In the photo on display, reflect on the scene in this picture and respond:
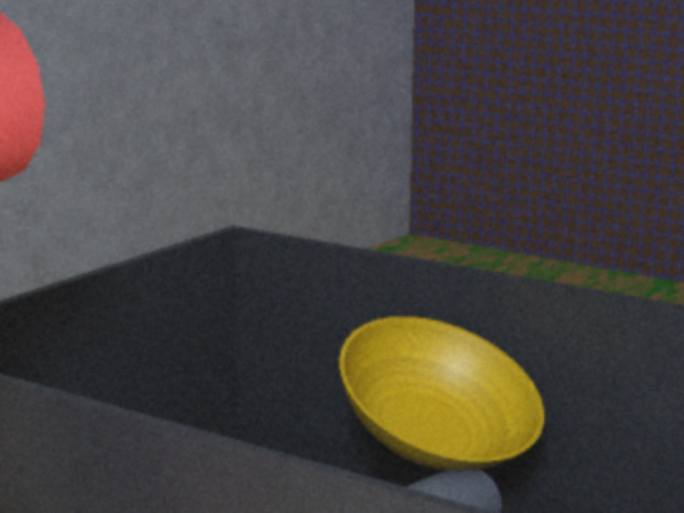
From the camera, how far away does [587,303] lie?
1.198m

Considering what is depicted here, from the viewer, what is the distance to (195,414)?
1.365m

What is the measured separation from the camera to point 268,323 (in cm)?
137.2

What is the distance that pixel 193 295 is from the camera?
1337mm

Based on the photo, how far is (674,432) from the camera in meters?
1.182

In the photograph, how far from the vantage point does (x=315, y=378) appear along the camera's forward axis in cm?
135.6

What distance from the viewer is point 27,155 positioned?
821 millimetres

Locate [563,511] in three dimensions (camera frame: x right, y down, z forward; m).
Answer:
(0.164, 0.191, 1.225)

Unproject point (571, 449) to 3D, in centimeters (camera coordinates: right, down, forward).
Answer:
(17.0, 14.4, 123.2)

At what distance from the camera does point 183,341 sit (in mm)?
1336
